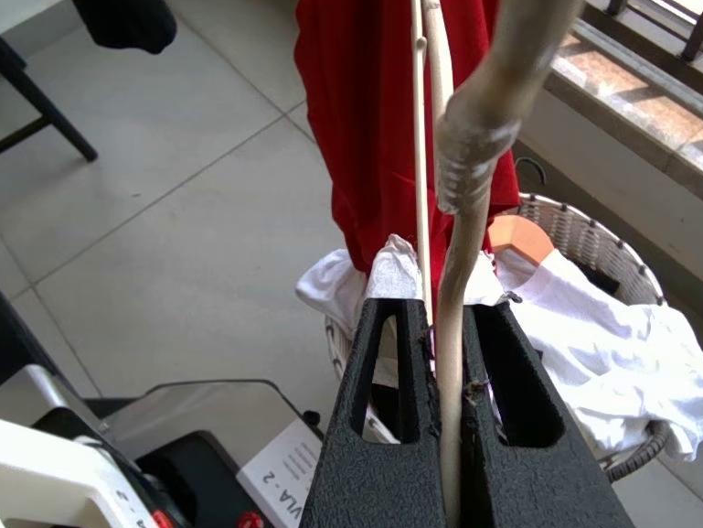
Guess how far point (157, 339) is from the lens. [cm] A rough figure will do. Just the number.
108
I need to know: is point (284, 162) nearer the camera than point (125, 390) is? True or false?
False
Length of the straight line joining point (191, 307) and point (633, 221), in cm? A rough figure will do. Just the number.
79
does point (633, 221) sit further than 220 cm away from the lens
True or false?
False
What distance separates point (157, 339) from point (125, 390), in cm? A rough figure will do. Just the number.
10
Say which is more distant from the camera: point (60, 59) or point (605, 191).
point (60, 59)
